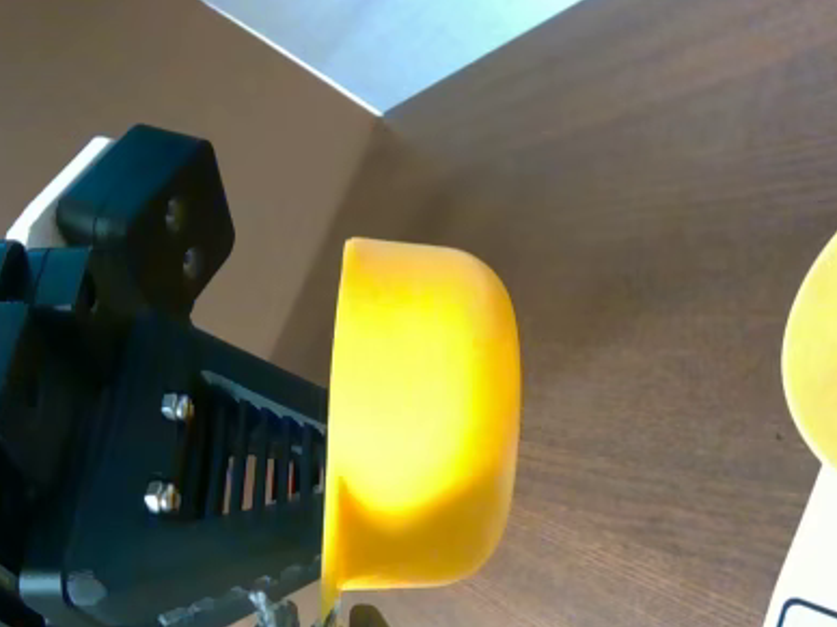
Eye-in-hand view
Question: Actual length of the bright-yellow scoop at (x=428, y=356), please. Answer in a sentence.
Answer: In the real world, the longest dimension of the bright-yellow scoop at (x=428, y=356) is about 5.2 centimetres.

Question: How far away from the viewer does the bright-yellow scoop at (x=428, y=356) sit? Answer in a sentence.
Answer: The z-distance from the camera to the bright-yellow scoop at (x=428, y=356) is 9.8 centimetres.

